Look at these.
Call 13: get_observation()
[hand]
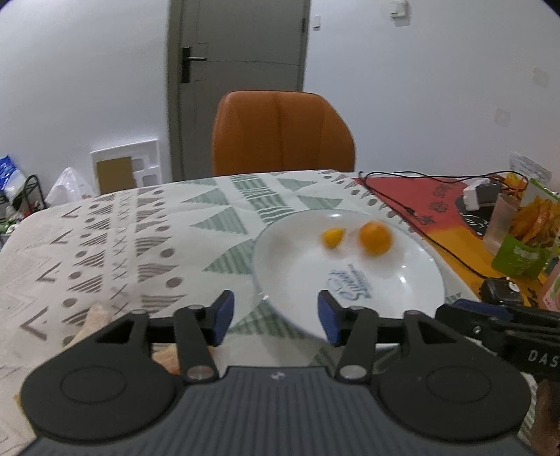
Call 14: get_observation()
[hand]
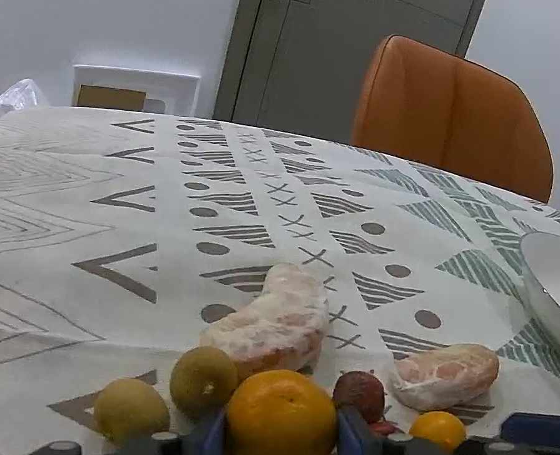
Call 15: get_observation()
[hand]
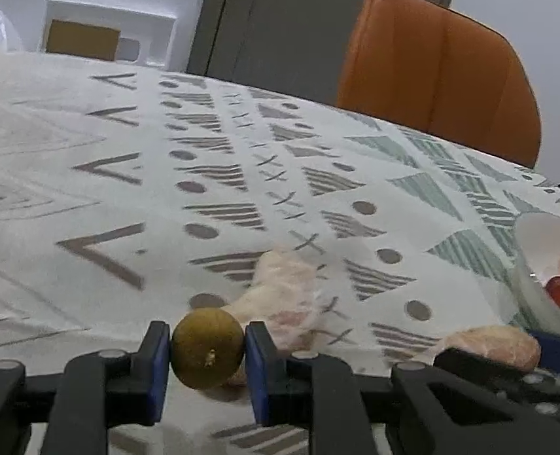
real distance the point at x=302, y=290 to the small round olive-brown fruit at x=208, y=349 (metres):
0.099
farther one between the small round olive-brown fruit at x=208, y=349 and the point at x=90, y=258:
point at x=90, y=258
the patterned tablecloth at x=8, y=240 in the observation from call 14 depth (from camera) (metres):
0.225
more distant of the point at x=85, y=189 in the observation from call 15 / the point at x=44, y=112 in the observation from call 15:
point at x=44, y=112 in the observation from call 15
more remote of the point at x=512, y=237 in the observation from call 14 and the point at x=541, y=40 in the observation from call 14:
point at x=541, y=40 in the observation from call 14
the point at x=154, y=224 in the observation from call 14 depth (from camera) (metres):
0.272
